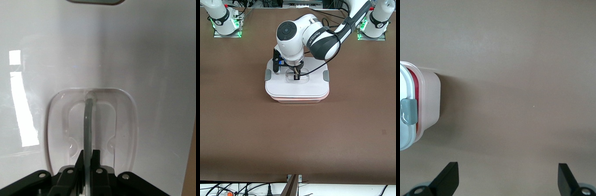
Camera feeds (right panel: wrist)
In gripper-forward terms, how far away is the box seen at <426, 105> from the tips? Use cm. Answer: 32.6 cm
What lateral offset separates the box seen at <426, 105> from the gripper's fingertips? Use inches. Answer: 10.2 in to the left
